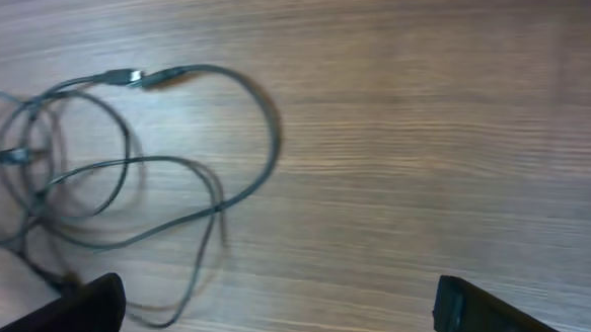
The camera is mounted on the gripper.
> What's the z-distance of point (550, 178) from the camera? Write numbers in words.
Two hundred fifteen millimetres
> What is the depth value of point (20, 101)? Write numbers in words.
Two hundred ninety-two millimetres
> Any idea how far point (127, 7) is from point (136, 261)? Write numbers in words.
Two hundred fourteen millimetres
